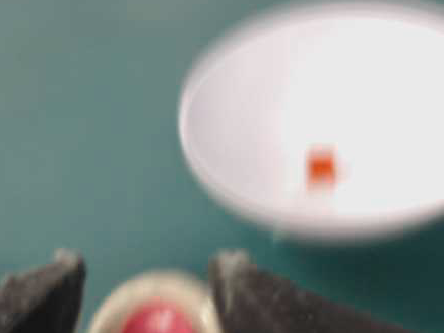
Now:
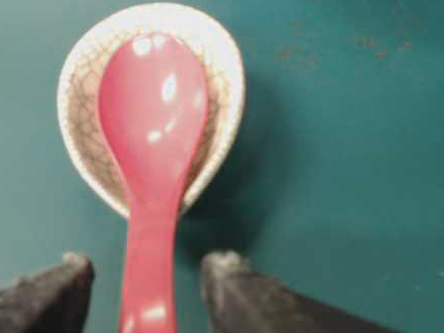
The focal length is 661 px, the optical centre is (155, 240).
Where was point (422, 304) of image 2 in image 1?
out of view
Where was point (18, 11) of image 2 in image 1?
[74, 251]
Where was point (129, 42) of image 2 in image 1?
[144, 316]
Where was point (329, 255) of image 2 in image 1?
out of view
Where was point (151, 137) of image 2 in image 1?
out of view
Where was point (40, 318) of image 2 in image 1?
on the gripper
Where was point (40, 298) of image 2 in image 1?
on the gripper
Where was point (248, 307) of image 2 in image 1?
on the gripper
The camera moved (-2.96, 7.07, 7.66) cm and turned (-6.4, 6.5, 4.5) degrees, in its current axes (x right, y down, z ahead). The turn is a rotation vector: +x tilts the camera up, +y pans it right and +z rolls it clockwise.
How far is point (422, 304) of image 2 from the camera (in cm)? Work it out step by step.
In image 1: out of view, so can't triangulate
Depth ≈ 19.8 cm
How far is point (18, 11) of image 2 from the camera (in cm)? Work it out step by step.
In image 1: (74, 251)
Lens distortion: small
With the camera's turn undone = (74, 251) rotated by (6.4, -6.5, -4.5) degrees = (-6, 186)
Shift in y = 186 − 11 = 175 px
Pixels from centre = 186 − 240 = -54 px
Depth = (focal length × move down − pixels from centre × move ahead) / shift = (661 × 7.07 − (-54) × 7.66) / 175 = (4673.27 − (-413.64)) / 175 = 5086.91 / 175 = 29.1 cm
